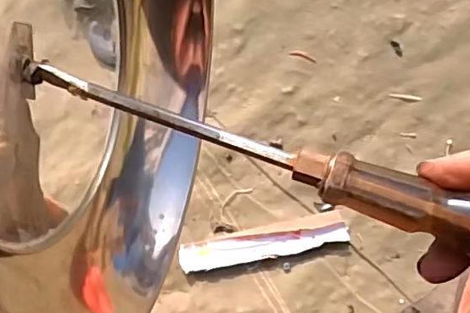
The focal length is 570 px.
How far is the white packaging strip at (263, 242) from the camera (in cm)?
68.9
